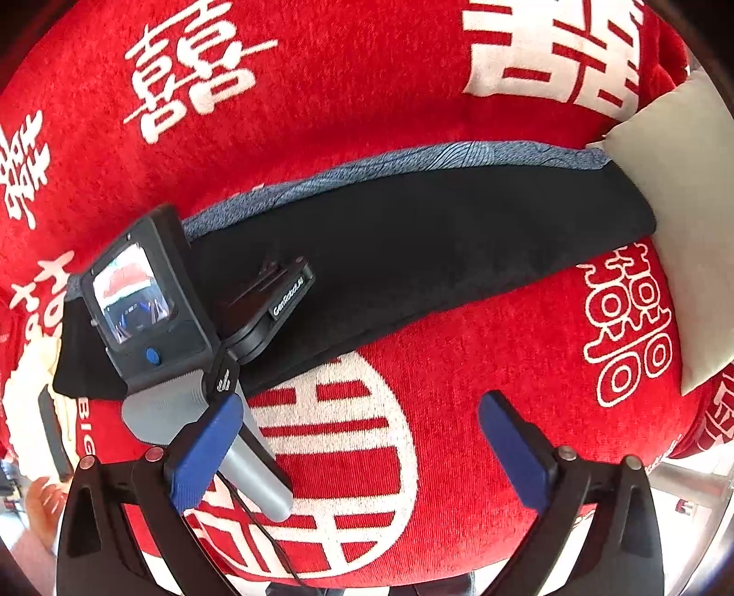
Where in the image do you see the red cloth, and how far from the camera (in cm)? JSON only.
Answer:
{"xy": [367, 91], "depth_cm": 21.5}

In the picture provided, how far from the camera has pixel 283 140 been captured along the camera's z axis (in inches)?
10.29

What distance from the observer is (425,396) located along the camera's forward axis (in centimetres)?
20.4

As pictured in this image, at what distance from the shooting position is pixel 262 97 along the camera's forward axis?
19.9 centimetres

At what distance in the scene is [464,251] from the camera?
0.22m

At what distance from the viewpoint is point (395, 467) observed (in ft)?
0.63

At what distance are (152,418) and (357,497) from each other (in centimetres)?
16.0

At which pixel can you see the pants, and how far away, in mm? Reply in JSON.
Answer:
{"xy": [436, 256], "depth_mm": 216}

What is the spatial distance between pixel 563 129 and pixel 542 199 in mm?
177

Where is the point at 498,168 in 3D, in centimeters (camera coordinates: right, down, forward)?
(13.9, -14.6, 23.5)

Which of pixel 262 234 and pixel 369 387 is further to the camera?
pixel 262 234

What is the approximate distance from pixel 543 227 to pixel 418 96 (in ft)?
0.59

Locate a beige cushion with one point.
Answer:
(679, 229)

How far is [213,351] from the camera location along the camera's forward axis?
12.8 centimetres

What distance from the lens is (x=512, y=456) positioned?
0.08m

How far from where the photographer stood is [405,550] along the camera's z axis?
177mm

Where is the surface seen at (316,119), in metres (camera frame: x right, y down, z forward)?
(-0.046, -0.201, 0.241)

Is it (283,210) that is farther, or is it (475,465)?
(283,210)

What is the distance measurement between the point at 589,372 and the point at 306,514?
278mm

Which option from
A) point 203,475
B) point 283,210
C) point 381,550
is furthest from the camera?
point 283,210
